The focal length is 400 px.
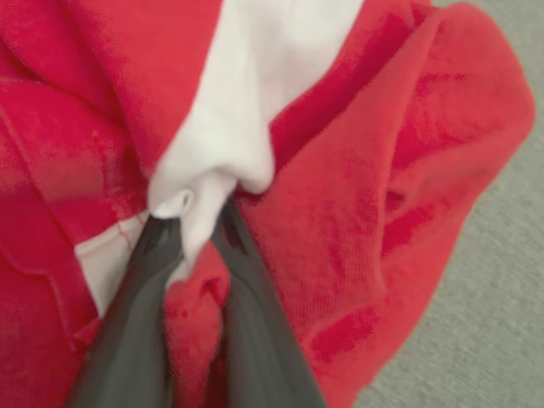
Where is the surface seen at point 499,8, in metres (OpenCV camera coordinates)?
(0.078, -0.069, 0.150)

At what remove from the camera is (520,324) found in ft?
0.410

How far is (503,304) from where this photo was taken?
12.3cm

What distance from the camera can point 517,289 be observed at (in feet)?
0.415

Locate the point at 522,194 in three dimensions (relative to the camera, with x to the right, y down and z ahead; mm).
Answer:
(74, -3, 135)

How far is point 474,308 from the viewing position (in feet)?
0.387

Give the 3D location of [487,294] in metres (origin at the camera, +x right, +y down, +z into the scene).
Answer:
(0.057, 0.024, 0.121)

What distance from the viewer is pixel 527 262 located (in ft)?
0.427

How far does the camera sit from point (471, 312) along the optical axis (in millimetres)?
117

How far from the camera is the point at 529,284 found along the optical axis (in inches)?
5.08

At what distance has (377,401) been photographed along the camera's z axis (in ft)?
0.329

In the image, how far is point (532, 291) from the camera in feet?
0.423
